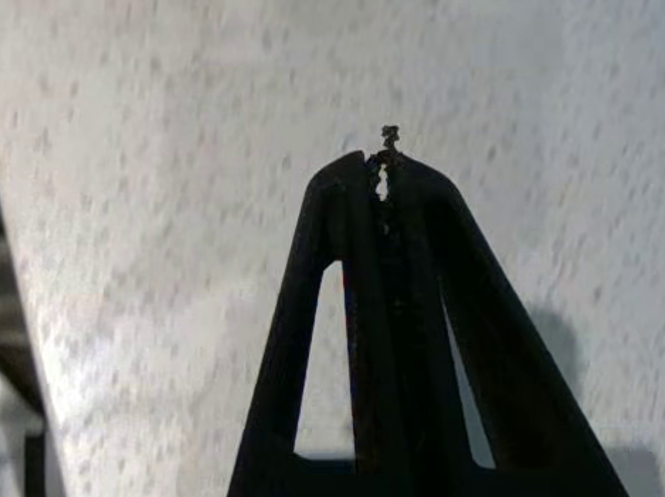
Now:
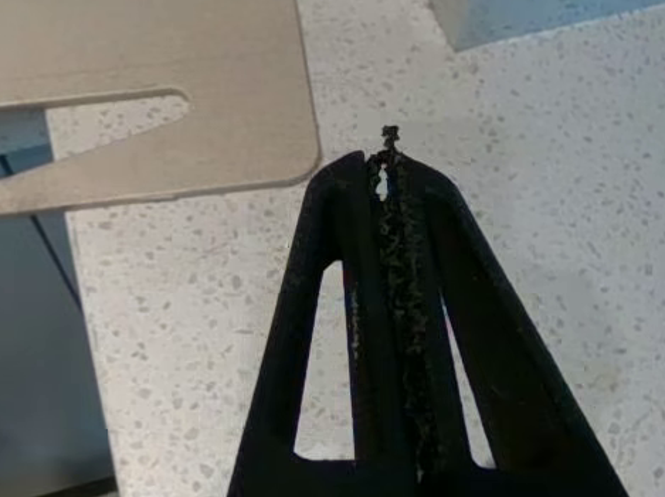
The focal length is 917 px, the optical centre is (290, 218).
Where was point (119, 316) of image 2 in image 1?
[18, 98]
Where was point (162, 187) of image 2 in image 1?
out of view
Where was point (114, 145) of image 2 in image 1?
out of view
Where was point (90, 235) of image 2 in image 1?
out of view
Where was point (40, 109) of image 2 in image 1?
out of view
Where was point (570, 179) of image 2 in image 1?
out of view
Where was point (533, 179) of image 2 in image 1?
out of view
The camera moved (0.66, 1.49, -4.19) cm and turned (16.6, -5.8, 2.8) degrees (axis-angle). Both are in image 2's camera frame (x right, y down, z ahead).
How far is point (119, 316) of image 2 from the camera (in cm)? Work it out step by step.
Match in image 1: (18, 98)
Lens distortion: small
Corrected for the turn = (18, 98) rotated by (-16.6, 5.8, -2.8) degrees = (117, 376)
Disparity in y = 376 - 316 = 60 px
Pixels from centre = 376 - 218 = 158 px
Depth = (focal length * move down - pixels from centre * move ahead) / disparity = (917 * 1.49 - 158 * (-4.19)) / 60 = (1366.33 - (-662.02)) / 60 = 2028.35 / 60 = 33.8 cm
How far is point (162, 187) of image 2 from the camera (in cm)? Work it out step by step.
Match in image 1: out of view, so can't triangulate
Estimated depth: about 35.7 cm
